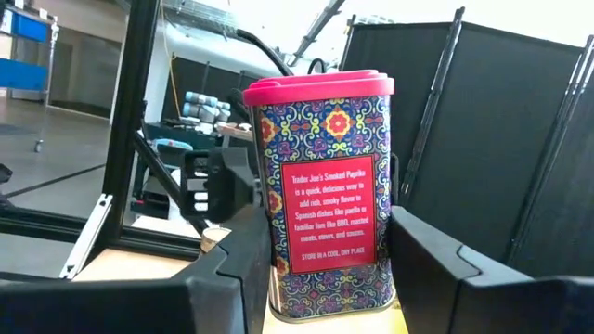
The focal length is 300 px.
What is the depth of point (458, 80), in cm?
126.4
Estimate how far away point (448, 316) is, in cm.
6.5
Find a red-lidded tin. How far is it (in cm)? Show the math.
Location: (320, 112)
Endpoints: (317, 75), (337, 312)
Apparent size = √((337 − 317)² + (312 − 75)²) = 238 px
Actual size ≈ 7.8 cm
Distance = focal length × actual size ÷ apparent size = 300 × 7.8 ÷ 238 = 9.8 cm
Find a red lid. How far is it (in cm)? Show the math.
Location: (354, 83)
Endpoints: (243, 93), (393, 81)
Apparent size = √((393 − 243)² + (93 − 81)²) = 150 px
Actual size ≈ 4.5 cm
Distance = focal length × actual size ÷ apparent size = 300 × 4.5 ÷ 150 = 9.0 cm
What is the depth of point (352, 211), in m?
0.094
